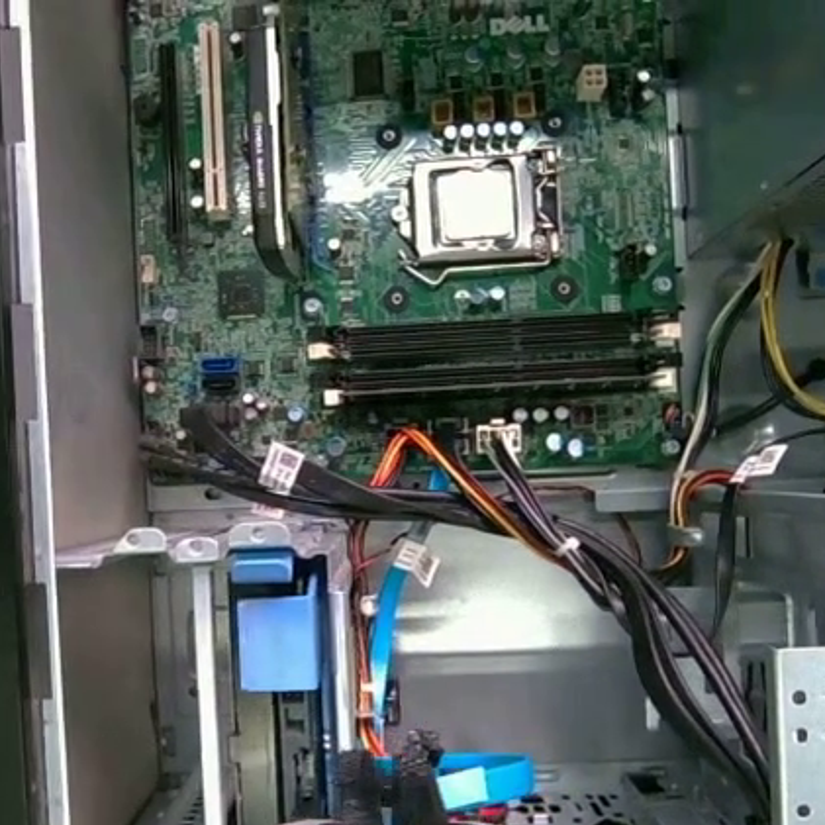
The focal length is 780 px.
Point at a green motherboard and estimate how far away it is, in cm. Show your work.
Location: (404, 204)
Opposite edges: (138, 241), (671, 226)
Apparent span = √((671 − 138)² + (241 − 226)²) = 533 px
Actual span ≈ 24.3 cm
Depth = focal length × actual span / apparent span = 780 × 24.3 / 533 = 35.6 cm
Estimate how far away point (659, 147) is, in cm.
34.4
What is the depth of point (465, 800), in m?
0.180
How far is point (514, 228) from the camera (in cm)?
34.5
